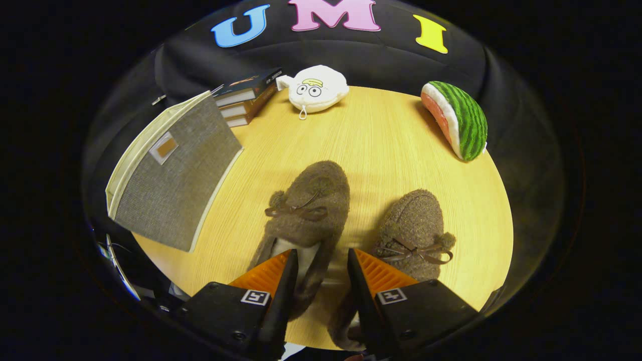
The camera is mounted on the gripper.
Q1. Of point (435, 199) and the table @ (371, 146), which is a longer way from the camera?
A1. the table @ (371, 146)

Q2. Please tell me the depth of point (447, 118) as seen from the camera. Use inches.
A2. 10.0 in

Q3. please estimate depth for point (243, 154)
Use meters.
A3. 0.325 m

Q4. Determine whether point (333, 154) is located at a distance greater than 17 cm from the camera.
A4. yes

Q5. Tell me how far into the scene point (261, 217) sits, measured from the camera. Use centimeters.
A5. 23.5 cm

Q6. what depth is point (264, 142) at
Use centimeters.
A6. 34.1 cm

